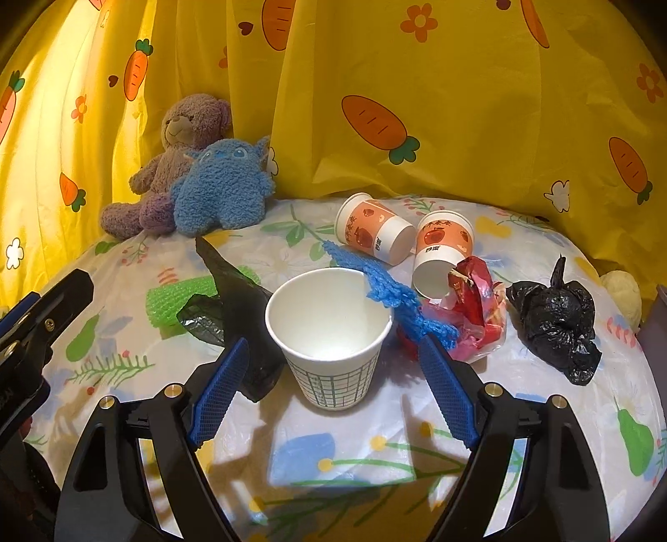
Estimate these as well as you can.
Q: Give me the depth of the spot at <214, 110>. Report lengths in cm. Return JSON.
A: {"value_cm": 45.0}
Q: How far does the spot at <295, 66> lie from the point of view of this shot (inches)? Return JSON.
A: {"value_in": 11.6}
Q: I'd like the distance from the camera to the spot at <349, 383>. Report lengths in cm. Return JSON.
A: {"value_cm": 12.7}
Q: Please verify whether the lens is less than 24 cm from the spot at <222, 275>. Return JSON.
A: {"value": true}
